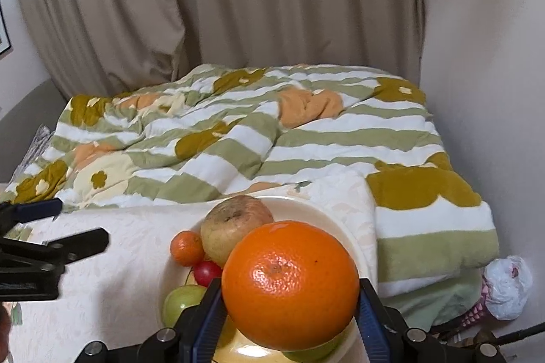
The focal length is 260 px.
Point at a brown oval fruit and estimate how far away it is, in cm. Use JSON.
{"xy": [233, 218], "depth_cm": 22.2}
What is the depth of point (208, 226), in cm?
22.8
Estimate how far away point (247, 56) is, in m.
1.161
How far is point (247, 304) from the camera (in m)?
0.094
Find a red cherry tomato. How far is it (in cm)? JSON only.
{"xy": [207, 270], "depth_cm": 23.5}
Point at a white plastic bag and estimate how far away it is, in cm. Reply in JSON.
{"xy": [508, 276], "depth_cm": 44.3}
